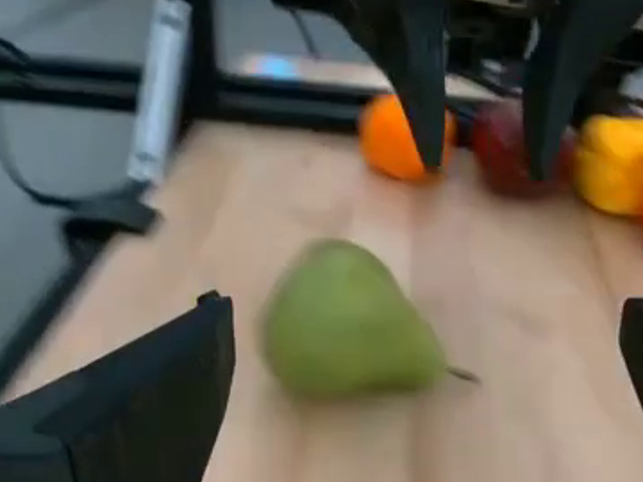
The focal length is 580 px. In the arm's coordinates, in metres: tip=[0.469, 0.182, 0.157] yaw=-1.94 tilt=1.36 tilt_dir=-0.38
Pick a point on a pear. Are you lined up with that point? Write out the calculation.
Pear: at (343, 334)
Going straight down, the gripper lands: below the picture
Gap right in the picture ≈ -0.020 m
Gap up in the picture ≈ 0.112 m
Picture right, in the arm's axes = (cos(yaw), sin(yaw)) = (cos(-1.94), sin(-1.94)) = (-0.361, -0.933)
Picture up, in the arm's axes = (-sin(yaw), cos(yaw)) = (0.933, -0.361)
Move = gap right · picture right + gap up · picture up = -0.020 · (-0.361, -0.933) + 0.112 · (0.933, -0.361) = (0.112, -0.022) m
Target = tip + move = (0.469, 0.182) + (0.112, -0.022) = (0.581, 0.160) m
Length of the move = √(0.112² + (-0.022)²) = 0.114 m
Lined up (within 0.02 m)? 0.114 ≥ 0.02, so no
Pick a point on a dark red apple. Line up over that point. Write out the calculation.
Dark red apple: at (504, 145)
Going straight down, the gripper lands: below the picture
Gap right in the picture ≈ 0.090 m
Gap up in the picture ≈ 0.322 m
Picture right, in the arm's axes = (cos(yaw), sin(yaw)) = (cos(-1.94), sin(-1.94)) = (-0.361, -0.933)
Picture up, in the arm's axes = (-sin(yaw), cos(yaw)) = (0.933, -0.361)
Move = gap right · picture right + gap up · picture up = 0.090 · (-0.361, -0.933) + 0.322 · (0.933, -0.361) = (0.268, -0.200) m
Target = tip + move = (0.469, 0.182) + (0.268, -0.200) = (0.737, -0.018) m
Length of the move = √(0.268² + (-0.200)²) = 0.334 m
Already lined up (within 0.02 m)? 0.334 ≥ 0.02, so no
